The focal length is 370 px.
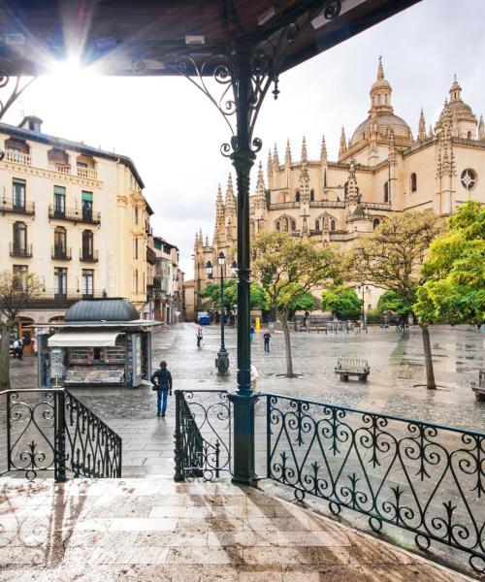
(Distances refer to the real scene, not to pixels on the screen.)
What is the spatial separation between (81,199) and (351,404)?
25288 millimetres

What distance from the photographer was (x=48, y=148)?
89.2 ft

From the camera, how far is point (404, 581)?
2.78 m

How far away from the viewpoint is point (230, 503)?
12.7 feet

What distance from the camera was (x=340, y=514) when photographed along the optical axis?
3.73 metres

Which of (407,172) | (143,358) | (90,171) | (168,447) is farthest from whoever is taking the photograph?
(407,172)

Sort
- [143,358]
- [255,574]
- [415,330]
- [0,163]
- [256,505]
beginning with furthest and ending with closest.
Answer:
[415,330] > [0,163] > [143,358] > [256,505] > [255,574]

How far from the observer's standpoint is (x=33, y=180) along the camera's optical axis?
26.5 metres

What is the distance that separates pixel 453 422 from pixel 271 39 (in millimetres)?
9997

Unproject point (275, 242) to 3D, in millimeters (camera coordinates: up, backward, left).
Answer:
(2311, -17953, -1611)

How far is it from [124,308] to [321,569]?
47.4 feet

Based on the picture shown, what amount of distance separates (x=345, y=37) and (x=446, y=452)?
4.43 metres

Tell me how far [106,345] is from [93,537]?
36.1 feet

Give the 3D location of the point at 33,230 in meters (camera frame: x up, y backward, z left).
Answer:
(4.31, -26.53, 14.87)

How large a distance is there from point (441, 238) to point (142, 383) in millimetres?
12134

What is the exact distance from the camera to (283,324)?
17.5 m

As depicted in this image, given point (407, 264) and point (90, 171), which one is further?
point (90, 171)

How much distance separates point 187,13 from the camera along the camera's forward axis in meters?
3.94

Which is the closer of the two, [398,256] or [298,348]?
[398,256]

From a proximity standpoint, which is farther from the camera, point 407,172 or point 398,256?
point 407,172

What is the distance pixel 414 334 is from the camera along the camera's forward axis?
38.2m

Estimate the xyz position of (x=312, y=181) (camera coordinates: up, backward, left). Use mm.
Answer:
(20496, -70062, -13209)

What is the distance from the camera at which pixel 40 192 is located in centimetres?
2666
